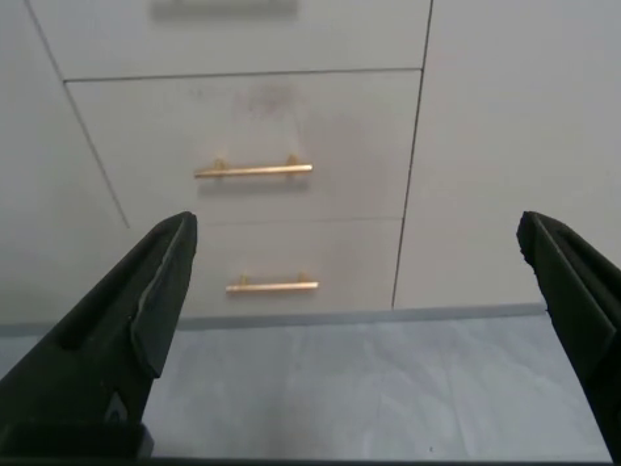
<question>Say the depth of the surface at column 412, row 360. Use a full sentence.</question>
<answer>The scene depth at the surface at column 412, row 360 is 83.0cm.</answer>
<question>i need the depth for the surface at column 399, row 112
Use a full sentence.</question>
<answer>From the look of it, the surface at column 399, row 112 is 51.2cm from the camera.</answer>
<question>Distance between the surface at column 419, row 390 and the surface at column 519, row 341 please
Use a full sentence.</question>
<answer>The real-world distance between the surface at column 419, row 390 and the surface at column 519, row 341 is approximately 23.5cm.</answer>
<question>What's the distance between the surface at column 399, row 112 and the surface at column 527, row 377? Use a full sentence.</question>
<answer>A string stretched from the surface at column 399, row 112 to the surface at column 527, row 377 would measure 58.5cm.</answer>
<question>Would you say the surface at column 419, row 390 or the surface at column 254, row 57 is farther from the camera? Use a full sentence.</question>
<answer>As for the surface at column 419, row 390 and the surface at column 254, row 57, the farther away is the surface at column 419, row 390.</answer>
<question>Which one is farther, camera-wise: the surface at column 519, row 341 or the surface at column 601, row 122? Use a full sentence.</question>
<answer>Ranking the surface at column 519, row 341 and the surface at column 601, row 122 by depth, the farther comes out as the surface at column 519, row 341.</answer>
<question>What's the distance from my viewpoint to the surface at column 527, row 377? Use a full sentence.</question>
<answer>The depth of the surface at column 527, row 377 is 78.7cm.</answer>
